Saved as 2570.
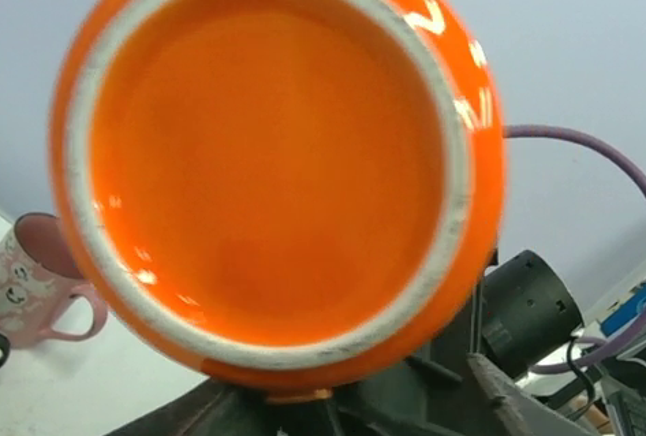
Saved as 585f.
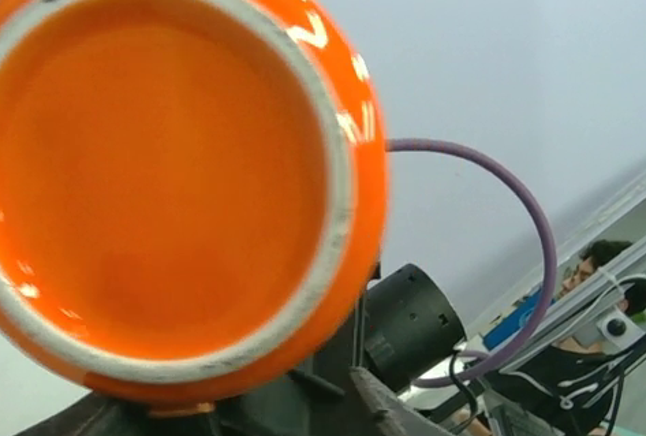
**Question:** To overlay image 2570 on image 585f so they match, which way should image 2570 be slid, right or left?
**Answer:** left

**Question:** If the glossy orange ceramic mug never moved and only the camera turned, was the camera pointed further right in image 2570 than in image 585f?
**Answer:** no

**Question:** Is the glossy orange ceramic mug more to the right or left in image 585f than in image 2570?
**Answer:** left

